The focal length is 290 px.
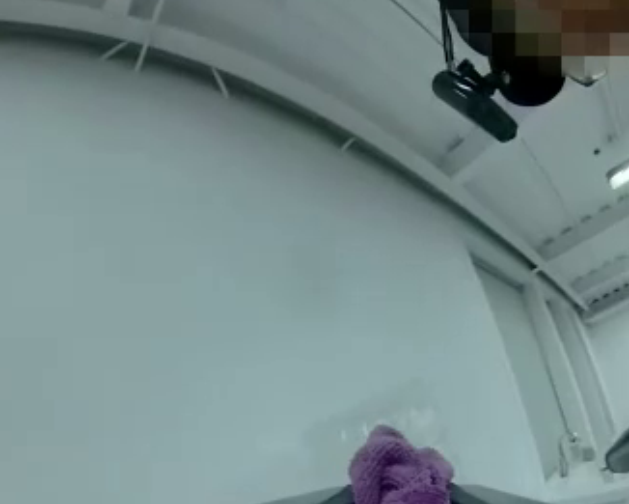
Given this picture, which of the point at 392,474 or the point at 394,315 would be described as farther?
the point at 394,315

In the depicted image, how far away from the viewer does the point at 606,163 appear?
6.027 feet

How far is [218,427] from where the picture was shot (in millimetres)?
548

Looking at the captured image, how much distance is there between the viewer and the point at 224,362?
2.143ft

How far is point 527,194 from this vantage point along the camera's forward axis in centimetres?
223.9

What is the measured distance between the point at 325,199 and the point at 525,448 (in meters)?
1.595

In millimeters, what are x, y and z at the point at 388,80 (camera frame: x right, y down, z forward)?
(364, -993, 1597)

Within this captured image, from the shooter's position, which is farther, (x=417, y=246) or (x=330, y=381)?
(x=417, y=246)

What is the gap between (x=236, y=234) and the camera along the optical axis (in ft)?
3.024

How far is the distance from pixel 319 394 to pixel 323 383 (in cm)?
3.8

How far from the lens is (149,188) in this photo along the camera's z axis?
87.2 centimetres

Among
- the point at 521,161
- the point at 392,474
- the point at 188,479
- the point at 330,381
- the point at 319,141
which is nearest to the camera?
the point at 392,474

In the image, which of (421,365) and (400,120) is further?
(400,120)

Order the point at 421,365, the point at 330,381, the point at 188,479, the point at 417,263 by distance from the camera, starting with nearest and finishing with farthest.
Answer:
the point at 188,479, the point at 330,381, the point at 421,365, the point at 417,263

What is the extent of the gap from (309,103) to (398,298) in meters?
1.050

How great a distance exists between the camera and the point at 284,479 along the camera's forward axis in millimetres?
519

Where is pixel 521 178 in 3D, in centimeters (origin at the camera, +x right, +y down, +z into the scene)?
(167.6, -73.1, 210.9)

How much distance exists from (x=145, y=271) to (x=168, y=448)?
412mm

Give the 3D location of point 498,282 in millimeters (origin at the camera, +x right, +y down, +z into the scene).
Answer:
(1904, 237, 2638)

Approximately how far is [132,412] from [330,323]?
578mm

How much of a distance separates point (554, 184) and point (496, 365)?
193.4 centimetres

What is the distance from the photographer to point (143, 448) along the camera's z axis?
1.504ft

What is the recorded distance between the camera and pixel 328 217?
1239 millimetres
